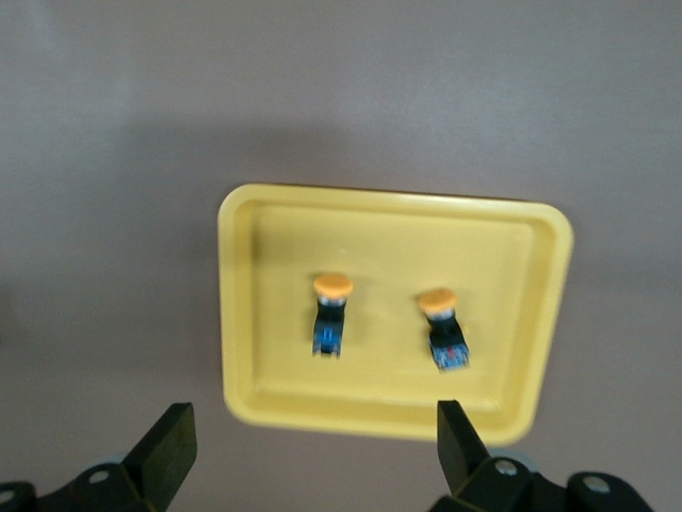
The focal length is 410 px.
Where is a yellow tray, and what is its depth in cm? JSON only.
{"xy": [501, 253], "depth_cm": 41.2}
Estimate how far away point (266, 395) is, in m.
0.47
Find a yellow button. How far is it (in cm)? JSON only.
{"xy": [335, 287], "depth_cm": 40.7}
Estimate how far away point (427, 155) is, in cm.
39.0
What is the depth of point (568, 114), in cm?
37.0
